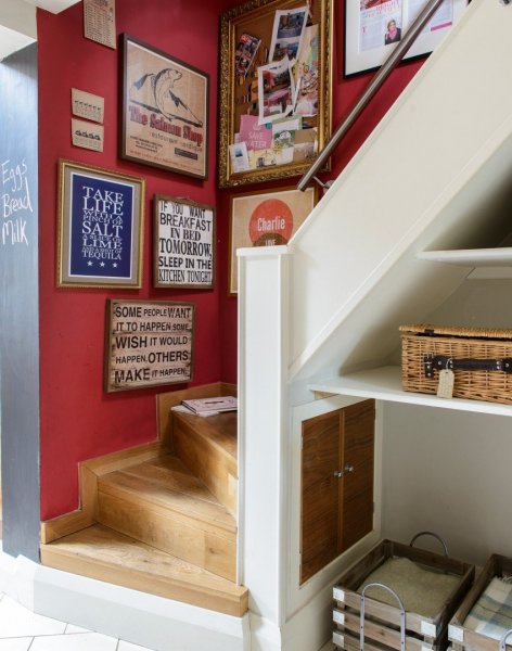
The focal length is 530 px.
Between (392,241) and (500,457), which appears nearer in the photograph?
(392,241)

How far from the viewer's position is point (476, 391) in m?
1.43

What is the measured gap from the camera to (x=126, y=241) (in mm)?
2281

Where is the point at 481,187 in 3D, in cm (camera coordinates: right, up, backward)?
(58, 36, -136)

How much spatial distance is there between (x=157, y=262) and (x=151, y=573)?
4.24 ft

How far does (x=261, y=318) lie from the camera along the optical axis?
1665 mm

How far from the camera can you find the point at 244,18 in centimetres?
260

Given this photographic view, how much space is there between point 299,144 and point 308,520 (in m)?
1.60

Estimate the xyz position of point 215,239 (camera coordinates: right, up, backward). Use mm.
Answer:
(-210, 444, -2723)

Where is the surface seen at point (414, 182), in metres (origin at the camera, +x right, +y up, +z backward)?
(0.41, 0.37, -1.36)

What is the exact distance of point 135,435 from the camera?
2.40 metres

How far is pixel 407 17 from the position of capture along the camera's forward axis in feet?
6.93

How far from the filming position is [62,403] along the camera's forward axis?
2092 mm

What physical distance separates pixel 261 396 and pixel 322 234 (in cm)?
54

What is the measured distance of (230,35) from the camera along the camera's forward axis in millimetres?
2639

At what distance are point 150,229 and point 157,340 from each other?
507 mm

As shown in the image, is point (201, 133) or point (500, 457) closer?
point (500, 457)

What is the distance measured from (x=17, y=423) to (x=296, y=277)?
4.23ft

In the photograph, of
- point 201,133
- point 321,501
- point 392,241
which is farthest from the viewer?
point 201,133

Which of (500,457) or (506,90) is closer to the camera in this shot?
(506,90)

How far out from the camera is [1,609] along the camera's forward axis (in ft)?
6.56

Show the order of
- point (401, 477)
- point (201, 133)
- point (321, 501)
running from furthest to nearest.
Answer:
point (201, 133) > point (401, 477) > point (321, 501)

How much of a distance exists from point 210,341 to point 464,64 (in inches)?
71.2
